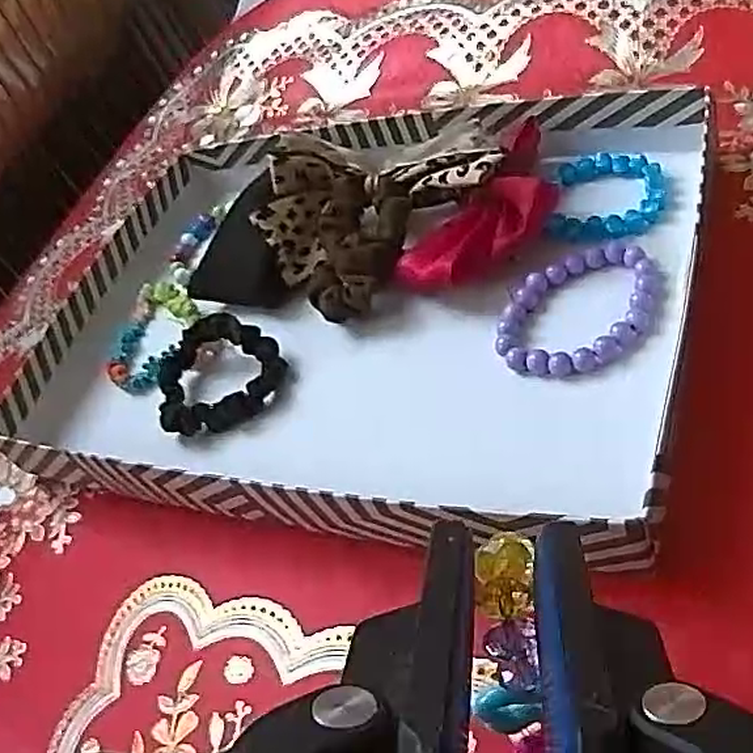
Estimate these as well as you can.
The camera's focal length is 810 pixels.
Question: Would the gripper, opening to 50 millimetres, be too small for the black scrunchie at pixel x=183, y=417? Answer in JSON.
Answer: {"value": true}

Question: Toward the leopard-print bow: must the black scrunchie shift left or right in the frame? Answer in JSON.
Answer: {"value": "right"}

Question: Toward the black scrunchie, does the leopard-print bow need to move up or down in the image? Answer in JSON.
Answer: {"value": "down"}

